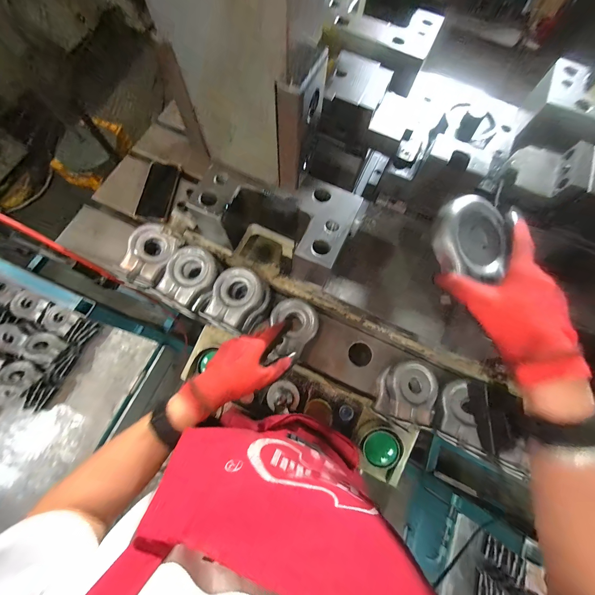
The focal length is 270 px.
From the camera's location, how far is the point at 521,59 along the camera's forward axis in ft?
5.754

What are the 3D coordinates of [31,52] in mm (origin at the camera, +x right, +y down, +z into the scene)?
(-1336, -1234, 1369)

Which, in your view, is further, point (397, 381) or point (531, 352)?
point (397, 381)

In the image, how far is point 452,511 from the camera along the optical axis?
696 millimetres

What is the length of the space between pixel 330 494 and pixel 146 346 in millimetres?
918

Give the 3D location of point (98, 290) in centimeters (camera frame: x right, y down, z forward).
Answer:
(-88.6, -3.3, 121.2)

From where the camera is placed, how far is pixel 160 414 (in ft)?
1.078

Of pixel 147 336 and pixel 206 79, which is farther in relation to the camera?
pixel 147 336

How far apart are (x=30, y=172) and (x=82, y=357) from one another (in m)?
1.576

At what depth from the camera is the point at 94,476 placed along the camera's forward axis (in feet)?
0.972

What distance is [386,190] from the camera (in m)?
0.483

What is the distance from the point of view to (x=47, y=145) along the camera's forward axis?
5.696 ft

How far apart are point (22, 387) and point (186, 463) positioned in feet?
2.931

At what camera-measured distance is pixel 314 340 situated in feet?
1.900

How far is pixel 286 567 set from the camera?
0.177 m

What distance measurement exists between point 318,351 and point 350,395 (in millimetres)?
108

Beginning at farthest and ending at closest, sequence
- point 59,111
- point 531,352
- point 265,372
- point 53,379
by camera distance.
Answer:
point 59,111, point 53,379, point 265,372, point 531,352

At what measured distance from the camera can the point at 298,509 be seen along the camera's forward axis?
217 millimetres

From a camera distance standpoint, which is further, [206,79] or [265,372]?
[265,372]

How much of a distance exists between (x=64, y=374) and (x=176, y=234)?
30.61 inches

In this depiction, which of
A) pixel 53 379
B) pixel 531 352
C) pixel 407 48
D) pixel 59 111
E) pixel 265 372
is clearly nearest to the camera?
pixel 531 352

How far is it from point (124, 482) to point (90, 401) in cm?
76.7

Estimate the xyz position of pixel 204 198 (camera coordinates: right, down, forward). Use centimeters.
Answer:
(-14.2, -15.0, 41.5)
